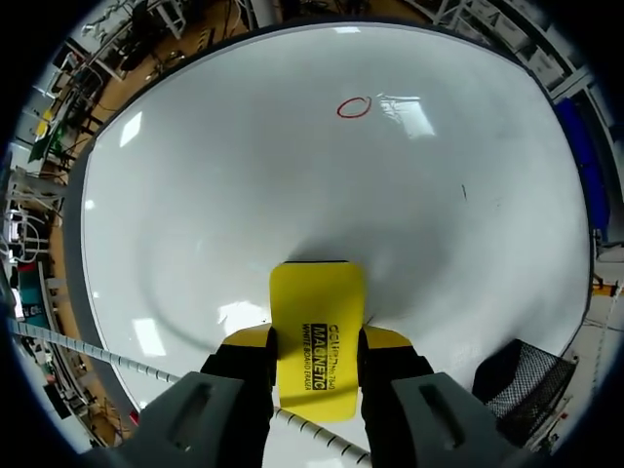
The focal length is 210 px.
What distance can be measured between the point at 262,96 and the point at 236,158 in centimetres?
6.3

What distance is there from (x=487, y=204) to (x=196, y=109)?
10.86 inches

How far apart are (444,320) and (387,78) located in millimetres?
211

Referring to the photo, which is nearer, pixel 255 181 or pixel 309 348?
pixel 309 348

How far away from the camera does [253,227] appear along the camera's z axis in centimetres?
13.4

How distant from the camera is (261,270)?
133mm

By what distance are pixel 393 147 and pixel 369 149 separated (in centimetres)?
1.9

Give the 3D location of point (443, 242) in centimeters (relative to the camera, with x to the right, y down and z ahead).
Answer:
(9.1, 0.3, 12.9)

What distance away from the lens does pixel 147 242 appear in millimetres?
137

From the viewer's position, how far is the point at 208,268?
5.28 inches

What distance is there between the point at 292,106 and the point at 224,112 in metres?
0.06

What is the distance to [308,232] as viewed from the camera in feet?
0.44

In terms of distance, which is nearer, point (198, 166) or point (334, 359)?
point (334, 359)

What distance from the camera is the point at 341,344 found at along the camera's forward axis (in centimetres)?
8.9

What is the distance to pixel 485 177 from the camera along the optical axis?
13.0 cm

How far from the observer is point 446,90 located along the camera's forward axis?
134mm

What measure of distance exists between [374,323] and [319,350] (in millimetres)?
55

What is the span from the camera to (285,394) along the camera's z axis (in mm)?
88

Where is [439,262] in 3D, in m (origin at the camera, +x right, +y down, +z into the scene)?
(0.088, 0.017, 0.129)

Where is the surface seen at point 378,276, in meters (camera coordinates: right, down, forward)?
(0.041, 0.025, 0.130)
